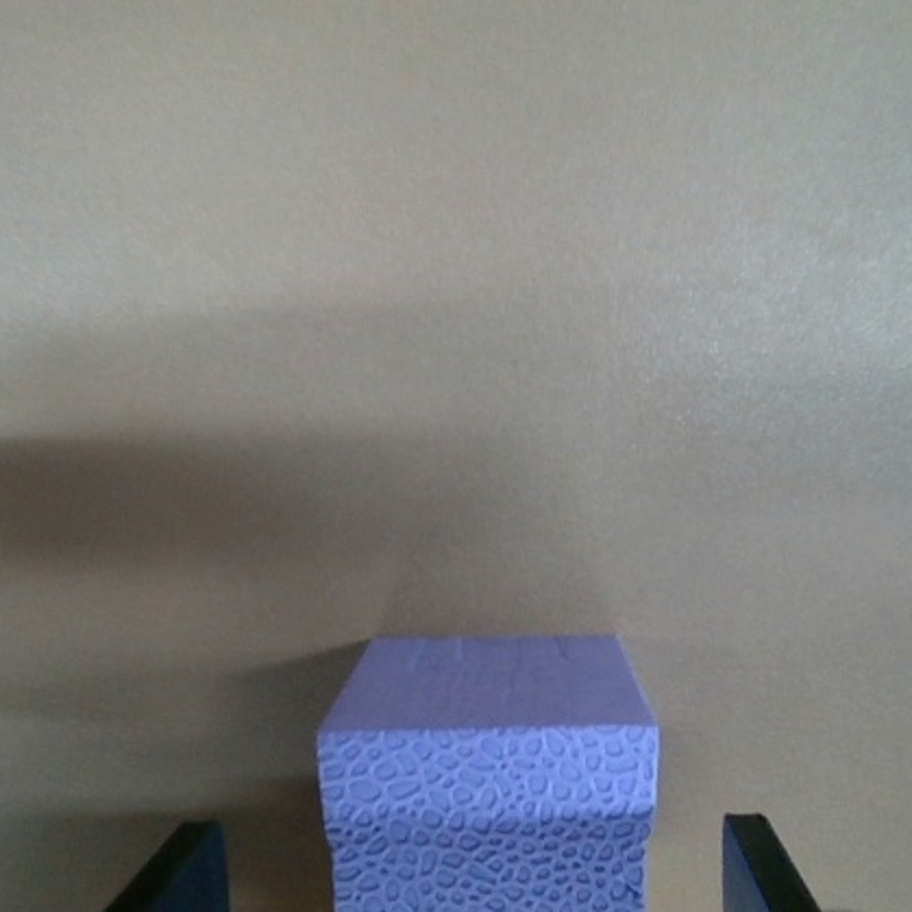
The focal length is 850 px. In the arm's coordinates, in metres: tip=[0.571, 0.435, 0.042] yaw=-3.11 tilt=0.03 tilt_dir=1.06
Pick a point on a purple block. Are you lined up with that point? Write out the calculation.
Purple block: at (486, 762)
Where the gripper would land: (476, 832)
Gap right in the picture ≈ 0.004 m
Gap up in the picture ≈ 0.022 m
Picture right, in the arm's axes = (cos(yaw), sin(yaw)) = (cos(-3.11), sin(-3.11)) = (-1.000, -0.032)
Picture up, in the arm's axes = (-sin(yaw), cos(yaw)) = (0.032, -1.000)
Move = gap right * picture right + gap up * picture up = 0.004 * (-1.000, -0.032) + 0.022 * (0.032, -1.000) = (-0.003, -0.022) m
Target = tip + move = (0.571, 0.435) + (-0.003, -0.022) = (0.568, 0.413) m
Distance to move = sqrt((-0.003)^2 + (-0.022)^2) = 0.022 m
Lined up (within 0.02 m)? 0.022 >= 0.02, so no
